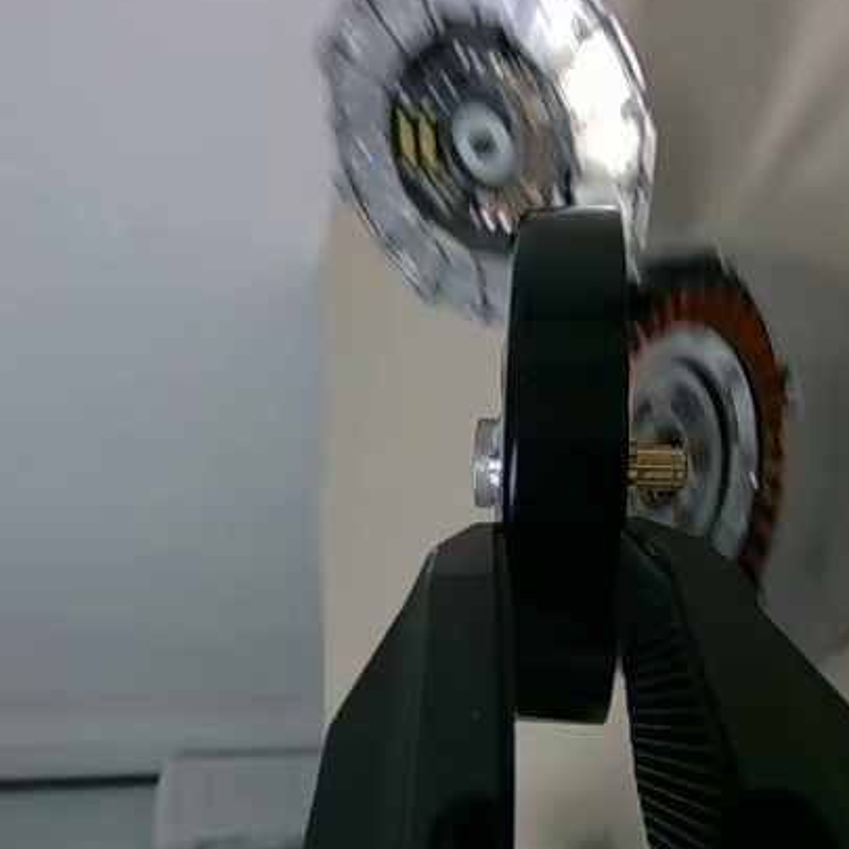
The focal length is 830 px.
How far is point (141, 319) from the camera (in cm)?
80.8
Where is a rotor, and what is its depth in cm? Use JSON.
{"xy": [567, 434], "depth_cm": 9.0}
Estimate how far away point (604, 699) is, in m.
0.098
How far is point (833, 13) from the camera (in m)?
0.169
